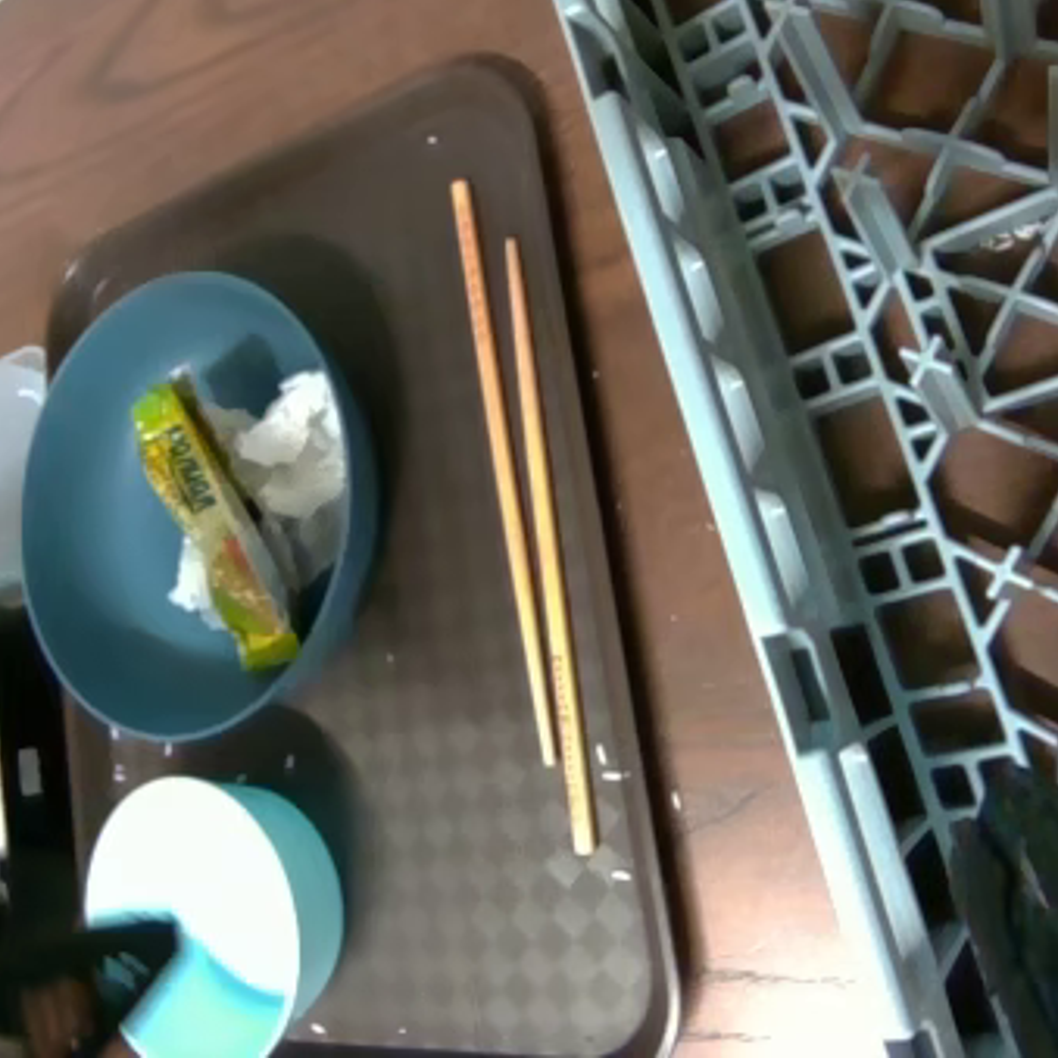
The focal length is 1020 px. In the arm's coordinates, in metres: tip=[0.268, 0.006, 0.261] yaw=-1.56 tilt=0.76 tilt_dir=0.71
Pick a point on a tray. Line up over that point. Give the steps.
Tray: at (510, 944)
Spot straight below the gripper: (882, 702)
Offset right in the image ≈ -0.142 m
Offset up in the image ≈ -0.099 m
Image right, in the arm's axes = (cos(yaw), sin(yaw)) = (cos(-1.56), sin(-1.56)) = (0.011, -1.000)
Image up, in the arm's axes = (-sin(yaw), cos(yaw)) = (1.000, 0.011)
Move = offset right × image right + offset up × image up = -0.142 × (0.011, -1.000) + (-0.099) × (1.000, 0.011) = (-0.101, 0.141) m
Target = tip + move = (0.268, 0.006) + (-0.101, 0.141) = (0.167, 0.147) m
Distance to move = √((-0.101)² + 0.141²) = 0.173 m
Already lined up (within 0.02 m)? 0.173 ≥ 0.02, so no
